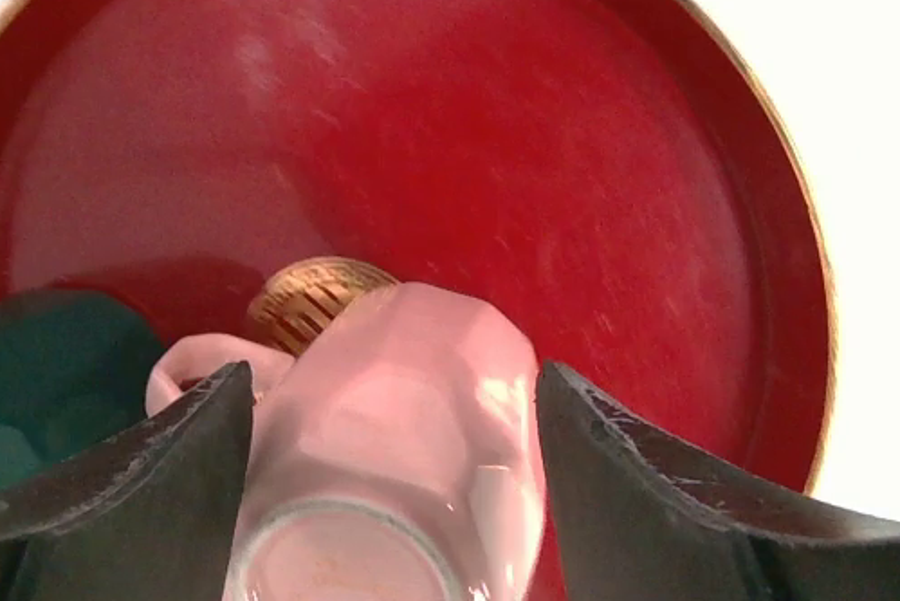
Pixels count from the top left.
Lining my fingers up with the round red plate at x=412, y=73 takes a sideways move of 5 millimetres to the right.
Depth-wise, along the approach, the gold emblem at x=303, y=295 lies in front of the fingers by 74 millimetres.
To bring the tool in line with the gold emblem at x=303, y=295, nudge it left.
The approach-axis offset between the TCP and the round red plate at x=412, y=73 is 114 millimetres.
